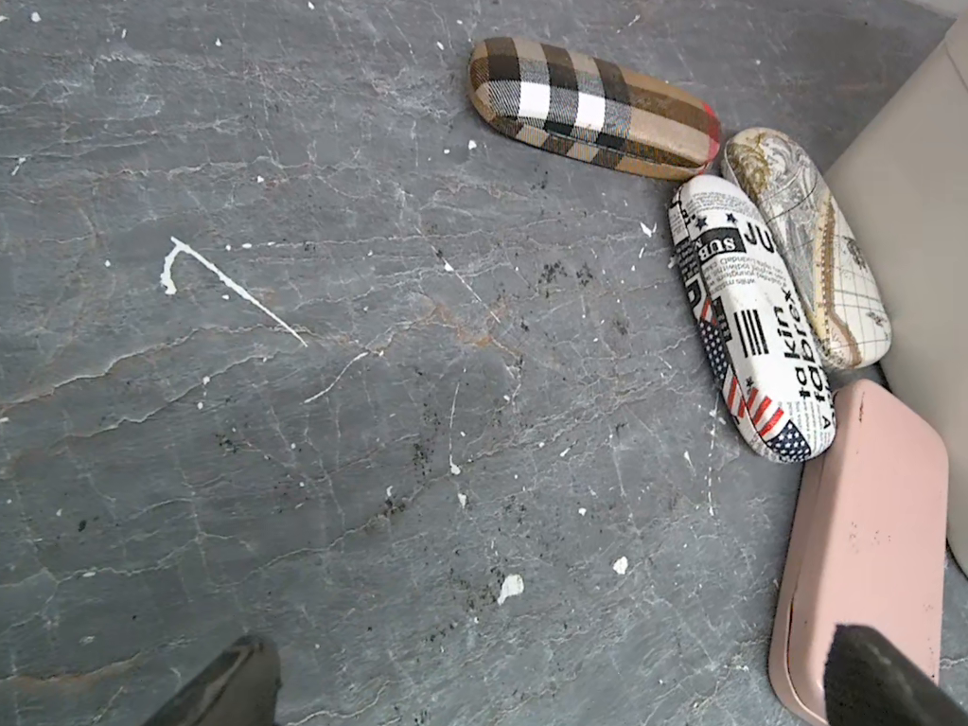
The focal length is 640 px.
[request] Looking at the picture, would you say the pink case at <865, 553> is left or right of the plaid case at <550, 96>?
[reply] Right.
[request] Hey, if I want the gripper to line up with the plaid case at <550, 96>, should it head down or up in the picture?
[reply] Up.
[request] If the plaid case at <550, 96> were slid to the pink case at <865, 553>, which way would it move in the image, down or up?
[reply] Down.
